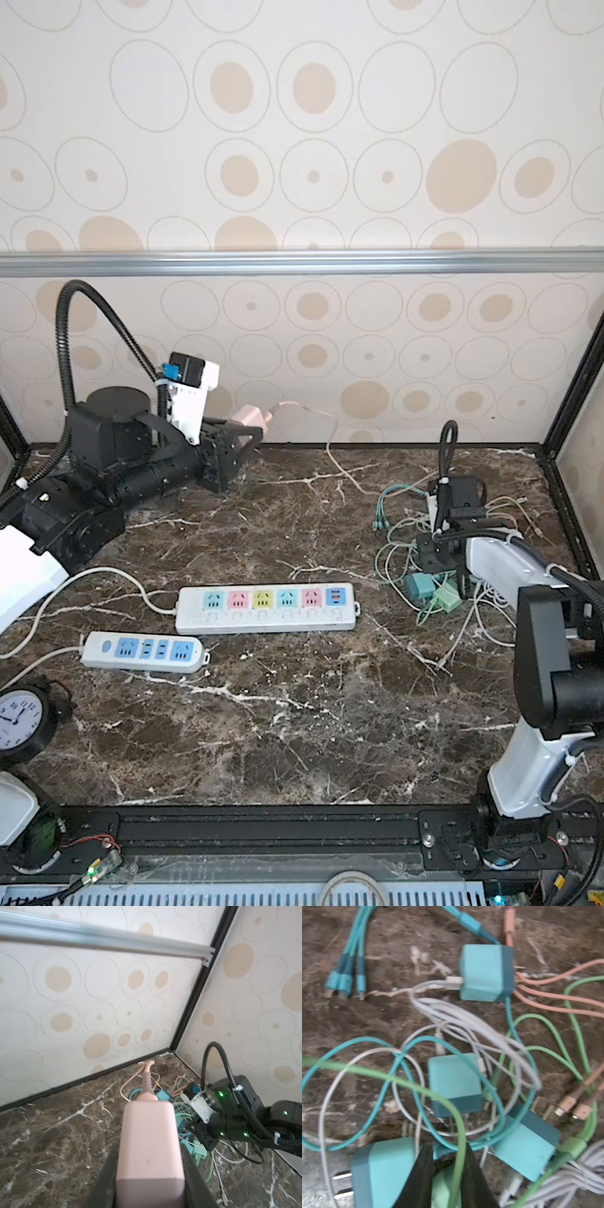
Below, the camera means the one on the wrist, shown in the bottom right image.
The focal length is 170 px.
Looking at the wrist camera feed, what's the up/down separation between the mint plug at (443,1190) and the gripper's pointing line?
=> 2.1 in down
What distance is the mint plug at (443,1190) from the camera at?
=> 5.0 in
